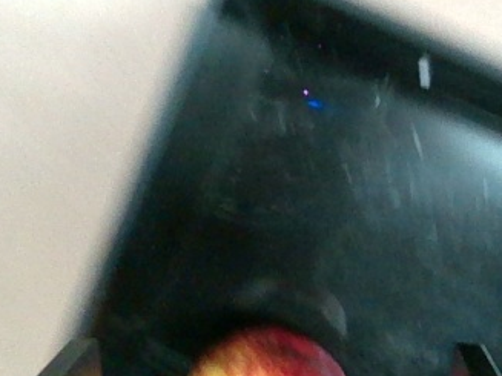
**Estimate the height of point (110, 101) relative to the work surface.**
Its height is 0.0 inches.

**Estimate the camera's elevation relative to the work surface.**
The camera is at 10.2 inches.

